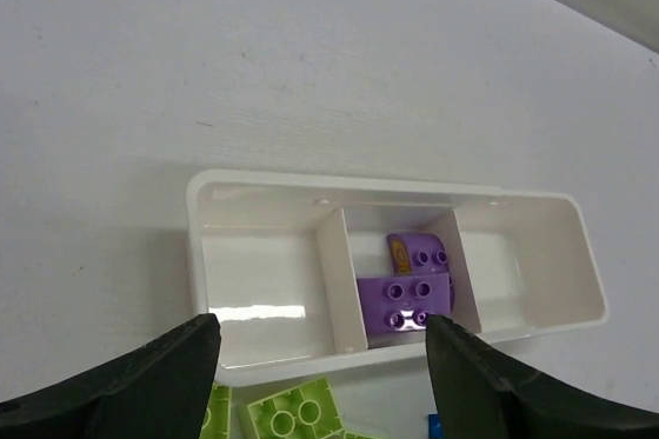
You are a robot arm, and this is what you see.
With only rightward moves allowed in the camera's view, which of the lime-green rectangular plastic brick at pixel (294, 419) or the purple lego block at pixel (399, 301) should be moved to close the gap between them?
the lime-green rectangular plastic brick
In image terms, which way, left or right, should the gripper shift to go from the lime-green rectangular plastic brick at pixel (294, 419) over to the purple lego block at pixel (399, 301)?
right
